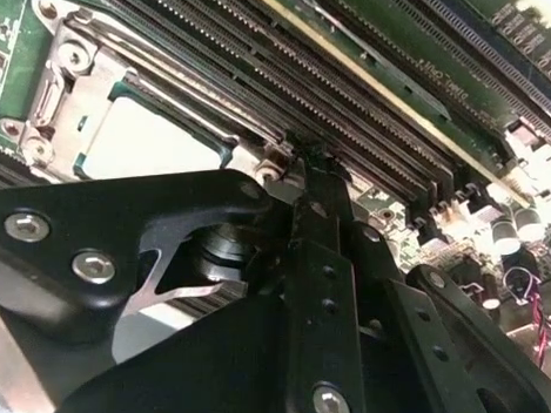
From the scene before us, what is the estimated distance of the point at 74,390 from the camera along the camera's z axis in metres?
0.064

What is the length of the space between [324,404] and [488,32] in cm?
9.6

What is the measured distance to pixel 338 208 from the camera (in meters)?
0.126

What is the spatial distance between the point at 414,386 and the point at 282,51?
3.58 inches

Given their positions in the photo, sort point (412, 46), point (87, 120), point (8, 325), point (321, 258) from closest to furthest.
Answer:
point (8, 325) < point (321, 258) < point (412, 46) < point (87, 120)

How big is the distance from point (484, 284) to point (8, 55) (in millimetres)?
184

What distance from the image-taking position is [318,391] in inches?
2.52

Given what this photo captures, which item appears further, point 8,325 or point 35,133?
point 35,133

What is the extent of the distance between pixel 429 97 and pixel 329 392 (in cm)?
9.1

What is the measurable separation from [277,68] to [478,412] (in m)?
0.098

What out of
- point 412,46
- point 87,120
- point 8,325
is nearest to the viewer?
point 8,325

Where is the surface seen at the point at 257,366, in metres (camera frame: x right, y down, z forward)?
(-0.003, 0.024, 0.071)

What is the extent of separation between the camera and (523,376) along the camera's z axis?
0.301ft

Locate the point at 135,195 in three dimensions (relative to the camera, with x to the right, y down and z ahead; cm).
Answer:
(-2.7, -0.2, 9.1)

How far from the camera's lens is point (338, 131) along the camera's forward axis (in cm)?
14.5

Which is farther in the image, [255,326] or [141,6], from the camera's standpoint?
[141,6]

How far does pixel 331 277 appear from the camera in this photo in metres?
0.090

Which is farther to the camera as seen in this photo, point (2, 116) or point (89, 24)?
point (2, 116)

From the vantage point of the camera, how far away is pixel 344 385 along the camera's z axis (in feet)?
0.218

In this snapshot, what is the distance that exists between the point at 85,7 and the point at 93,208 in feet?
0.251

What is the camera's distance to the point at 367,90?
0.130 meters

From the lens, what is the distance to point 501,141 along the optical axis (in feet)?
0.425

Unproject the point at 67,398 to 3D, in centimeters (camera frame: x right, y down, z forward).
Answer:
(-2.5, 2.3, 5.7)
